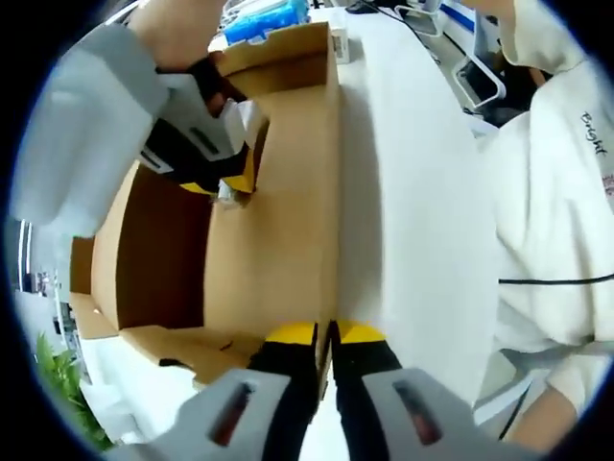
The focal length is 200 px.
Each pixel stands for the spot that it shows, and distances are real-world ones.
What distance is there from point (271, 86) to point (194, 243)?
192mm

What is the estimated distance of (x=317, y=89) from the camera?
7.22 inches

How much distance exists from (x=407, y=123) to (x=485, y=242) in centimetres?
13.5

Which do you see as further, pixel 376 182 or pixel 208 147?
pixel 376 182

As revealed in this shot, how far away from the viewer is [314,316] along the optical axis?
13.8 centimetres

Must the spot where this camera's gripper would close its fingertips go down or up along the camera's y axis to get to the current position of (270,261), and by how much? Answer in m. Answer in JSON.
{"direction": "up", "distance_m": 0.028}

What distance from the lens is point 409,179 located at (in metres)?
0.16

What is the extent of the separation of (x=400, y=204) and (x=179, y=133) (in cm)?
15.8

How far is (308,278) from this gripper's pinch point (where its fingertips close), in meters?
0.03

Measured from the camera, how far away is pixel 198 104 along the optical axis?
0.06 m

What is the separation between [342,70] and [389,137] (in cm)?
14.1

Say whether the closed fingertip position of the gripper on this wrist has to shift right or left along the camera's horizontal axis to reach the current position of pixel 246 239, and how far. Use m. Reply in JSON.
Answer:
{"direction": "left", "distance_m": 0.059}

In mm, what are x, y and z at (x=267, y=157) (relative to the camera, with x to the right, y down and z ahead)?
(-49, -69, 171)

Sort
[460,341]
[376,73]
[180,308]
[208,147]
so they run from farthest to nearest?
[376,73]
[180,308]
[460,341]
[208,147]

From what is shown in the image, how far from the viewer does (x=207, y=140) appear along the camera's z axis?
3.41 inches

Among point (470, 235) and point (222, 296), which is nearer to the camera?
point (470, 235)

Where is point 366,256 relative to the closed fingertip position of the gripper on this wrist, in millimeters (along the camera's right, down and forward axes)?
(36, -32, 24)

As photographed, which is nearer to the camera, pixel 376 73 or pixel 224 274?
pixel 224 274

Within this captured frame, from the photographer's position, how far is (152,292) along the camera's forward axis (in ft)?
0.39

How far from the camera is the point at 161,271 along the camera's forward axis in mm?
132

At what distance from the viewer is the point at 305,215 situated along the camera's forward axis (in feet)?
0.51

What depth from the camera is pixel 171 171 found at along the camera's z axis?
106 millimetres

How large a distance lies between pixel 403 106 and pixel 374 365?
229mm

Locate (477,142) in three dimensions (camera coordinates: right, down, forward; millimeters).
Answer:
(163, -94, 148)

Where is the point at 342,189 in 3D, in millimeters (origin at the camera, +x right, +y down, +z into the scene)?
(18, -36, 165)

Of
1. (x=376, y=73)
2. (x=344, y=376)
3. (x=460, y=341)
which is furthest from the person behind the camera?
(x=376, y=73)

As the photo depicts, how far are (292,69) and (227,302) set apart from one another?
24.0cm
